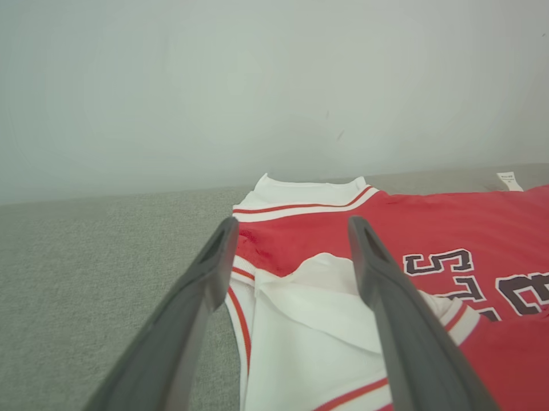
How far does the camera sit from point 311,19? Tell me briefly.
I'd say 39 centimeters.

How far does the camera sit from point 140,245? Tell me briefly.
I'd say 24 centimeters.

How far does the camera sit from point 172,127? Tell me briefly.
I'd say 43 centimeters.

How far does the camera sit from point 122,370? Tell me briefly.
I'd say 6 centimeters.

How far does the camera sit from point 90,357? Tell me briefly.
I'd say 16 centimeters.

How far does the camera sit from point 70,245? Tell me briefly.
I'd say 23 centimeters.

